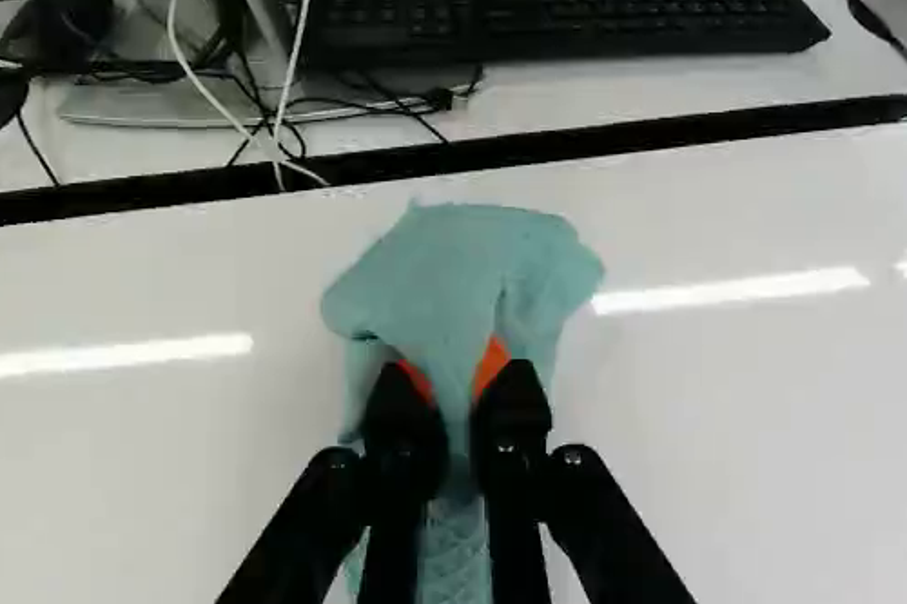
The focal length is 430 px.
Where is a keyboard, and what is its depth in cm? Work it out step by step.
Position in the image: (396, 13)
Edges: (308, 17), (805, 5)
Span in the image = sqrt((805 - 308)**2 + (17 - 5)**2) = 497 px
True span ~ 42.6 cm
Depth = focal length * true span / span in the image = 430 * 42.6 / 497 = 36.9 cm
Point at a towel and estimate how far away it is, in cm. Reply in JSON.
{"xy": [461, 274], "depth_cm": 14.3}
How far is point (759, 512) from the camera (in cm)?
23.2
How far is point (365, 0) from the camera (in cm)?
35.4
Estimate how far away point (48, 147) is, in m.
0.329
